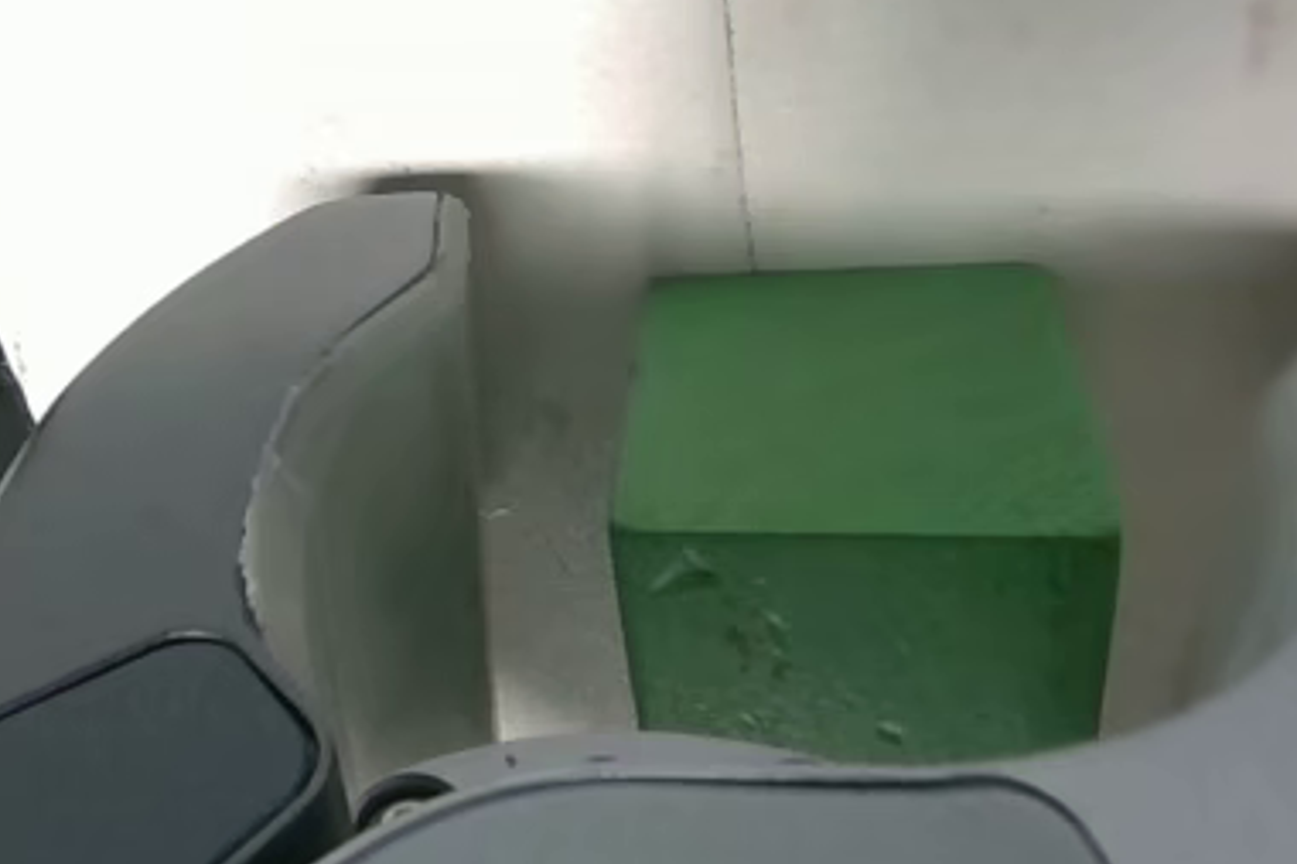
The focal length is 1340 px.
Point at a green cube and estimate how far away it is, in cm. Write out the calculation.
Location: (861, 493)
Edges: (616, 513), (1117, 513)
Size in the image = 1117 - 616 = 501 px
True size: about 3.9 cm
Distance = focal length * true size / size in the image = 1340 * 3.9 / 501 = 10.4 cm
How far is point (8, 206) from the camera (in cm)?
15.3
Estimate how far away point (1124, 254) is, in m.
0.13
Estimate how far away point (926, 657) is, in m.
0.11
